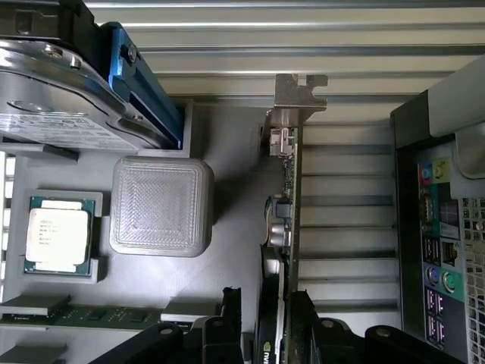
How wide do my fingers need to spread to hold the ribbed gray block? ~2.9 cm
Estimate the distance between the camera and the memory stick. ~20.5 cm
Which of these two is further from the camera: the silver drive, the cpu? the cpu
